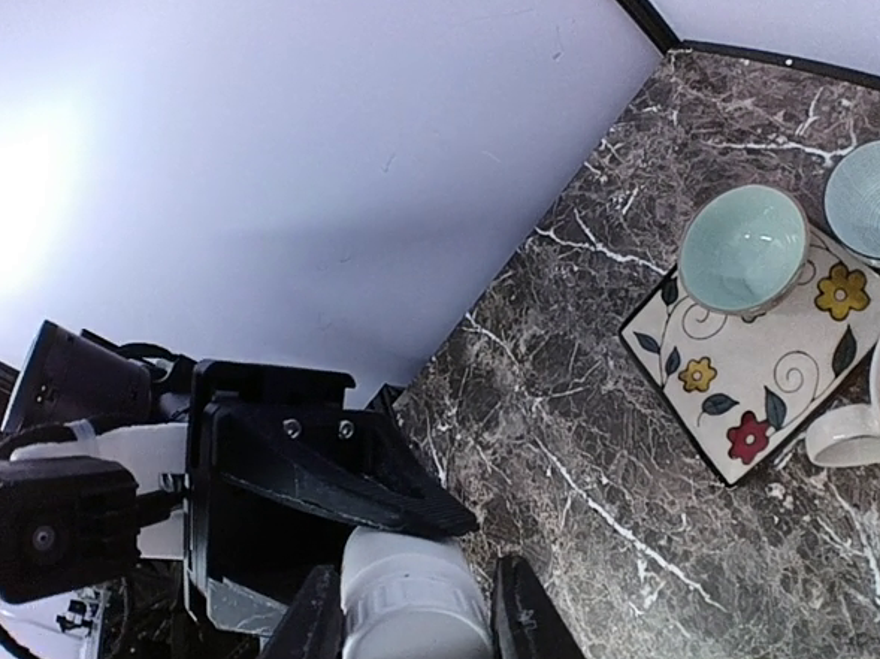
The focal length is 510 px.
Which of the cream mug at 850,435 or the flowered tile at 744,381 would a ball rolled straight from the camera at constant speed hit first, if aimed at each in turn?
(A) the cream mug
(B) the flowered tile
(A)
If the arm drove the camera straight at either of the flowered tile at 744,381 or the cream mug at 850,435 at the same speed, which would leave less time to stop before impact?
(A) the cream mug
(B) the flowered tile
(A)
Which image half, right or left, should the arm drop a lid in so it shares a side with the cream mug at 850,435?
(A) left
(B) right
(B)
